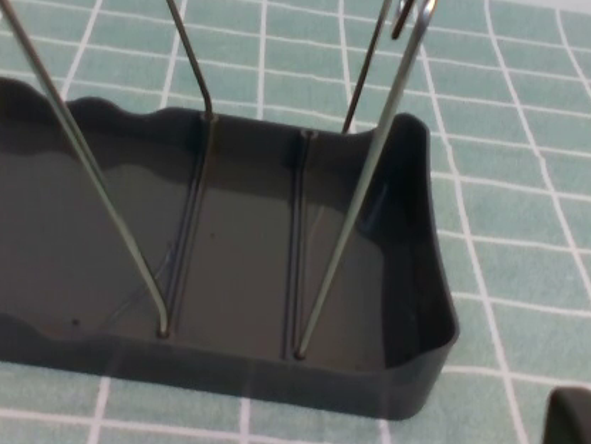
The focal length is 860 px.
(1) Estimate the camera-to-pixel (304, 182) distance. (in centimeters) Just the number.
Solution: 50.1
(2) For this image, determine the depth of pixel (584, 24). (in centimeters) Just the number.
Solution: 72.5
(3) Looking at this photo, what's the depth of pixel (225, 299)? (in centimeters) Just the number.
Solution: 42.6
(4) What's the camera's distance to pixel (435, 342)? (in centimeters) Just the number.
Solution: 40.2
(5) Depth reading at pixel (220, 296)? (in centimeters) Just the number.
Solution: 42.7
